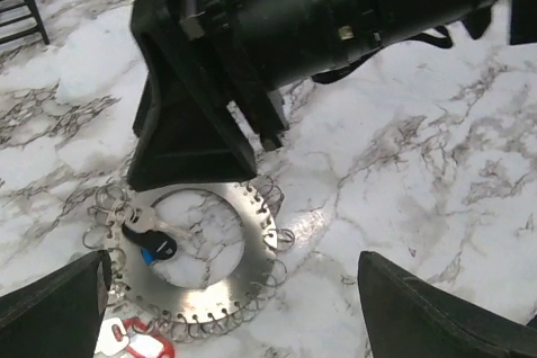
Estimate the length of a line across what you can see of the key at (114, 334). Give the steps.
Real size ≈ 2.7 cm
Edges: (110, 355), (118, 317)
Size in pixels = sqrt((118 - 110)^2 + (355 - 317)^2) = 39 px
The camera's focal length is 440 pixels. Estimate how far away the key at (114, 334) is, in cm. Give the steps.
Distance = focal length * real size / size in pixels = 440 * 2.7 / 39 = 30.5 cm
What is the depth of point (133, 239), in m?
0.351
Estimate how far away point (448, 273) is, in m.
0.392
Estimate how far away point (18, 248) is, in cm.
34.0
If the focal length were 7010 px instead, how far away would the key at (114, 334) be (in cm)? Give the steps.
Distance = focal length * real size / size in pixels = 7010 * 2.7 / 39 = 485.3 cm
